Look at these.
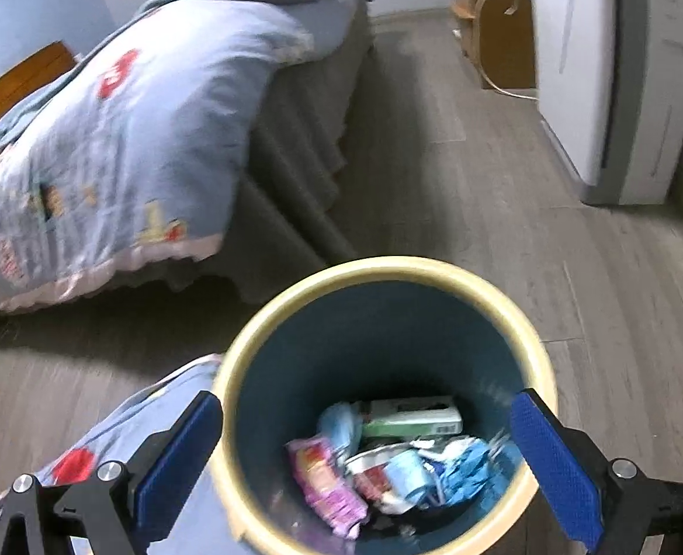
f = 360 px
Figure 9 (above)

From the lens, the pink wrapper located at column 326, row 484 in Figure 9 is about 31.1 centimeters away.
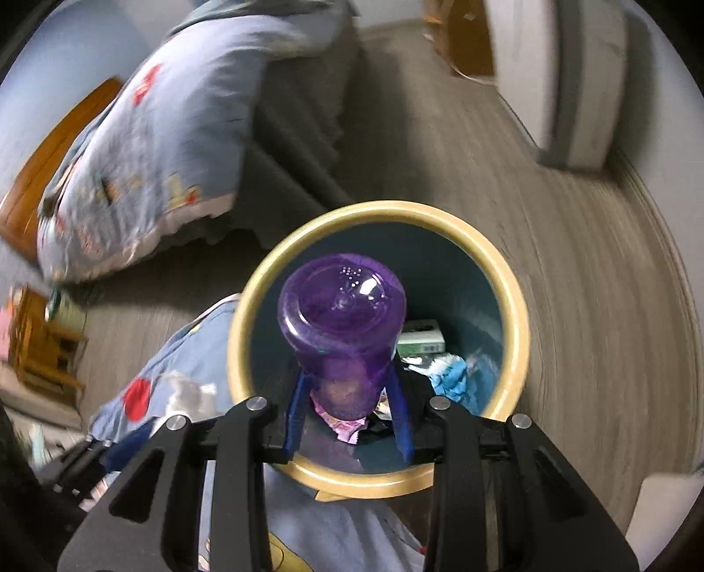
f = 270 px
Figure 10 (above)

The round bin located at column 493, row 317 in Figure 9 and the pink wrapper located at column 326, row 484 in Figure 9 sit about 22.6 centimeters from each other.
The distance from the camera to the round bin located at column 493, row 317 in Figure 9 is 25.1 centimeters.
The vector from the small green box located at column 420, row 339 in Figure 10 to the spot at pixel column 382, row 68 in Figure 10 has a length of 137.1 centimeters.
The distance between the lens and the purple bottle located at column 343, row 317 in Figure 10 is 8.1 centimeters.
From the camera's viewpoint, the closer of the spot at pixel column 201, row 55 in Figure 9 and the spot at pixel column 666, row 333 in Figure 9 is the spot at pixel column 201, row 55 in Figure 9.
